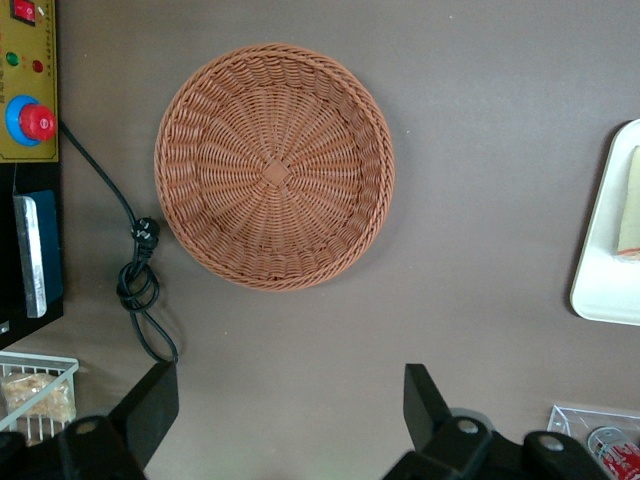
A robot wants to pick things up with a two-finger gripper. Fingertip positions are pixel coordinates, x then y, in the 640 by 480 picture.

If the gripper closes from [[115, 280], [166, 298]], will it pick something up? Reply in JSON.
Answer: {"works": true}

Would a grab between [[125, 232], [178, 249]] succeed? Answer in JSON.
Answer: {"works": false, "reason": "off_balance"}

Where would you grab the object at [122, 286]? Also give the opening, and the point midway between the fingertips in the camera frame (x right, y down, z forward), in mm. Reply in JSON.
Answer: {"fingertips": [[111, 283], [169, 288]], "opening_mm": 89, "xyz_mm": [-266, 60, 565]}

